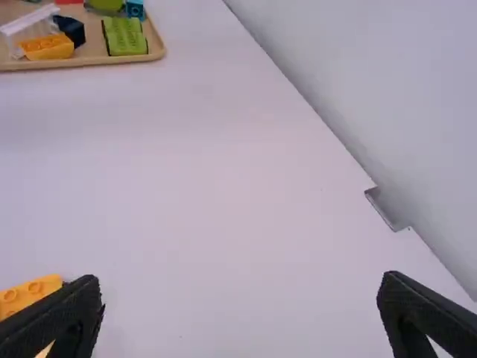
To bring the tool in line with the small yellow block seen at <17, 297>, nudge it left.
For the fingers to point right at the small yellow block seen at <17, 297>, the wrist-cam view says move down.
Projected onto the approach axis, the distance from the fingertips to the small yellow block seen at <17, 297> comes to 0.089 m.
